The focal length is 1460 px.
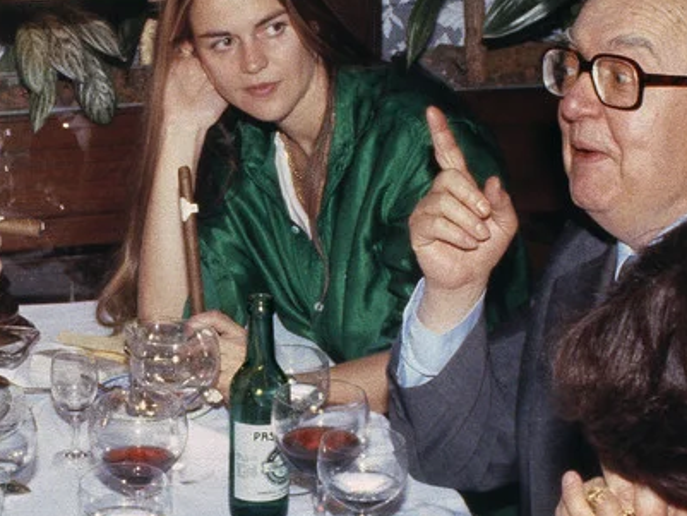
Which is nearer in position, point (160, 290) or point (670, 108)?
point (670, 108)

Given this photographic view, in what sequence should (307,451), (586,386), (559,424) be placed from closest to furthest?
(586,386)
(307,451)
(559,424)

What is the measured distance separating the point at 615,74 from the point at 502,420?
526 mm

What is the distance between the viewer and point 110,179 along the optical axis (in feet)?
13.0

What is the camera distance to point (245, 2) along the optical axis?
2.70 meters

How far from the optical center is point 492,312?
2.60m

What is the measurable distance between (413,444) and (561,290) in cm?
34

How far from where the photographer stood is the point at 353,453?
1667mm

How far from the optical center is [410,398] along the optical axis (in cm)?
213

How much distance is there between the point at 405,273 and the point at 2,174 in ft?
4.96

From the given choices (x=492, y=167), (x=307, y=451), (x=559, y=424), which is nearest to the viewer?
(x=307, y=451)

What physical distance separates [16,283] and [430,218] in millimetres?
2139

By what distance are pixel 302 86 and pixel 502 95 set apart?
1434 millimetres

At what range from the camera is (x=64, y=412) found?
2.01 meters

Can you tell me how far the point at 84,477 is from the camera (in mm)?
1643

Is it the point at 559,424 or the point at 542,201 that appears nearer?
the point at 559,424

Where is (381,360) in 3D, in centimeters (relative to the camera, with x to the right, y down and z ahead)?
(6, 16, 233)

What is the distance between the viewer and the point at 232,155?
296cm

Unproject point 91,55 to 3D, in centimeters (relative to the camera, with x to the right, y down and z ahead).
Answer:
(-65, -52, 373)

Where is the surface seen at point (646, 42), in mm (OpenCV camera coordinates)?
(411, -296, 2033)

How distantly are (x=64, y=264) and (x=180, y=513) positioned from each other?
231cm

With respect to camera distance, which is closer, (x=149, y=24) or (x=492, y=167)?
(x=492, y=167)

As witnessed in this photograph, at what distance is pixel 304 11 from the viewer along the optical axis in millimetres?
2763
